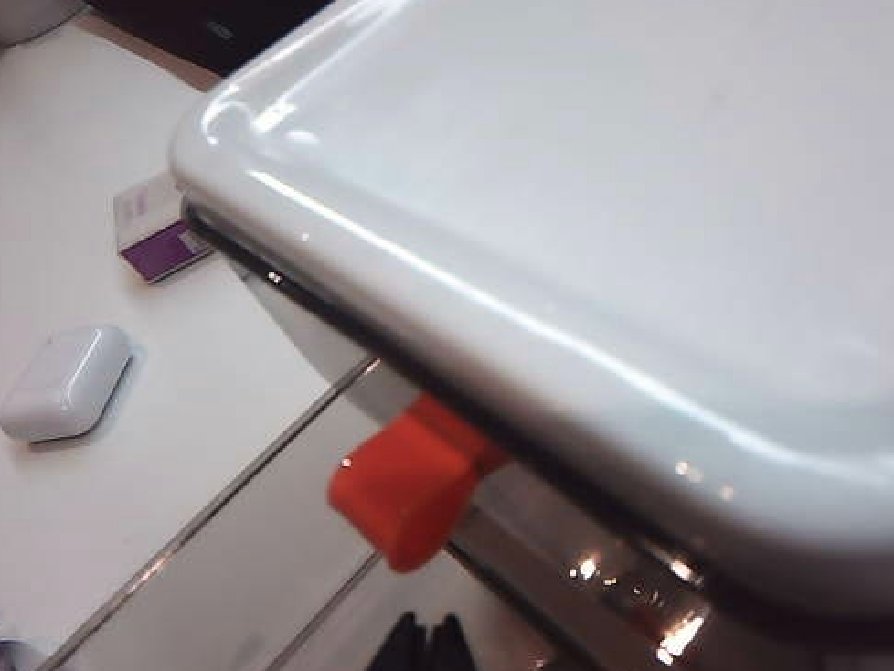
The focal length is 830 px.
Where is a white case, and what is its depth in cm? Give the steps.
Location: (66, 383)
Opposite edges: (29, 443), (107, 326)
Size in the image = √((107 - 29)² + (443 - 326)²) = 141 px
Physical size ≈ 5.7 cm
Distance = focal length × physical size / size in the image = 830 × 5.7 / 141 = 33.6 cm
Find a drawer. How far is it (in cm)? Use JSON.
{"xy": [701, 202], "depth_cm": 8.2}
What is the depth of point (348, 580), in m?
0.26
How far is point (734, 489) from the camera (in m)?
0.06
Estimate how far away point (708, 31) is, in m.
0.10
